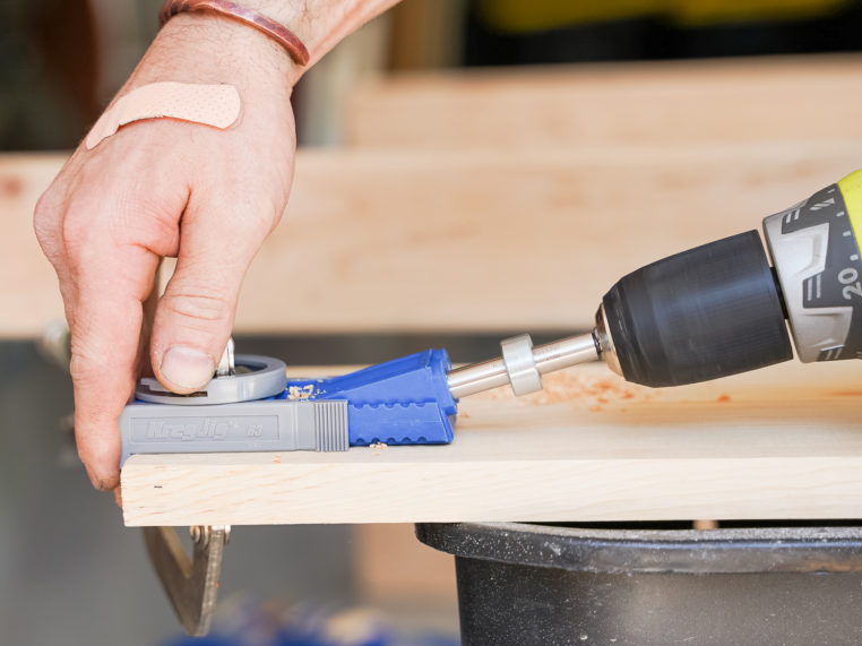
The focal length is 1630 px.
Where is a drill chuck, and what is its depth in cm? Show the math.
Pixel: (696, 317)
Opposite edges: (603, 339), (779, 293)
Size in the image = √((779 − 603)² + (339 − 293)²) = 182 px
True size ≈ 6.2 cm
Distance = focal length × true size ÷ size in the image = 1630 × 6.2 ÷ 182 = 55.5 cm
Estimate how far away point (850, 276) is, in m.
0.547
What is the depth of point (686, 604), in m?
0.536
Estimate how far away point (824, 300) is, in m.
0.550
